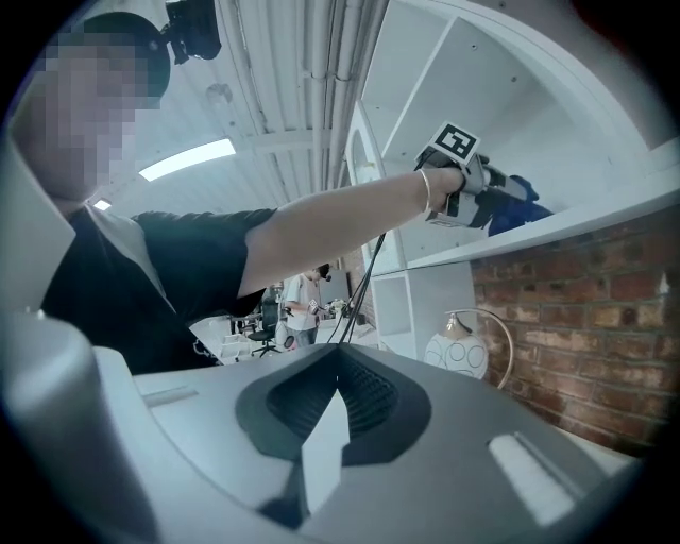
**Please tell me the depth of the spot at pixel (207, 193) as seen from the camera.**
about 204.7 centimeters

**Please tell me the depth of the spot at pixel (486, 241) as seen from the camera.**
about 16.2 centimeters

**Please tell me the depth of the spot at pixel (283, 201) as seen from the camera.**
about 278.3 centimeters

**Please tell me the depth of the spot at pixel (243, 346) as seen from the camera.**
about 206.8 centimeters

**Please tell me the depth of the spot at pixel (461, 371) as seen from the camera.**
about 21.5 centimeters

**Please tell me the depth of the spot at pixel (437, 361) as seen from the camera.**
about 25.3 centimeters

